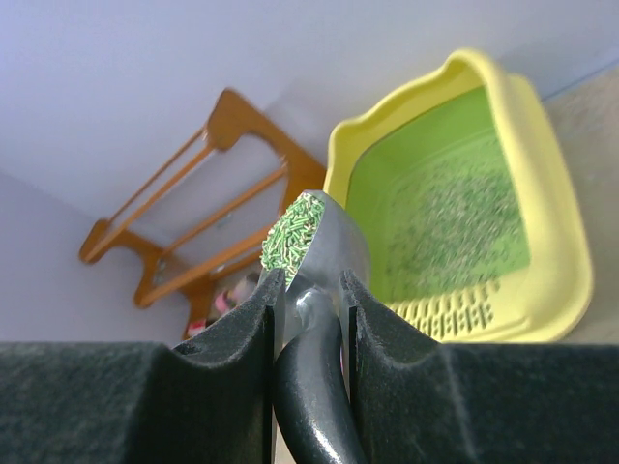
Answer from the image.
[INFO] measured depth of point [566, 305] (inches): 11.7
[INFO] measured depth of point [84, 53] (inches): 21.1
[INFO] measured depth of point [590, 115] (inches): 17.8
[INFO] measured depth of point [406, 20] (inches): 18.4
